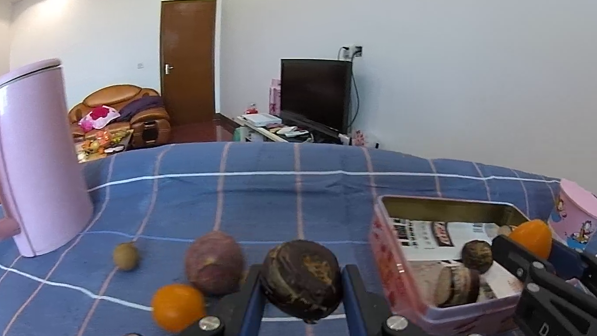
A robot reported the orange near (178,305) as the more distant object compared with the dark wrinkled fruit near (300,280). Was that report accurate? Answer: yes
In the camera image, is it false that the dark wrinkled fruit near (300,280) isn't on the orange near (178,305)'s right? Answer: yes
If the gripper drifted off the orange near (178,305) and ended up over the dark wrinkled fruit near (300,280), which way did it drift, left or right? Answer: right
